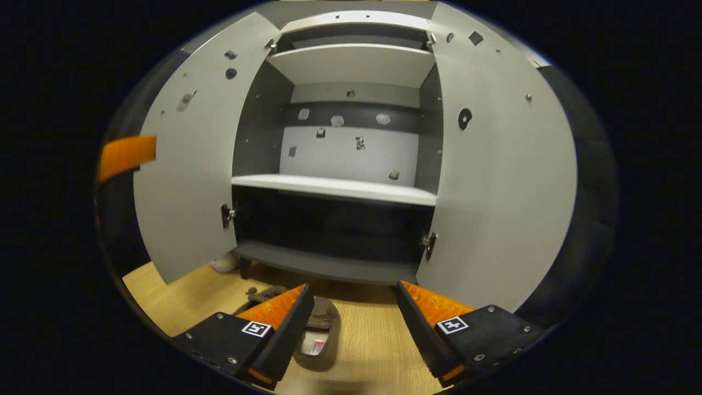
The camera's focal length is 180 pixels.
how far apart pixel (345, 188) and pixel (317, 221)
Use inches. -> roughly 12.5 inches
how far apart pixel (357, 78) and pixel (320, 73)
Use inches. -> roughly 5.3 inches
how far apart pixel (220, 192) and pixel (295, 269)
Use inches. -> roughly 10.4 inches
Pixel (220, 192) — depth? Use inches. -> roughly 12.4 inches
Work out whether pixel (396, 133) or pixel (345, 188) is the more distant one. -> pixel (396, 133)
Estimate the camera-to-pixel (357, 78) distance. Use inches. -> roughly 18.7 inches
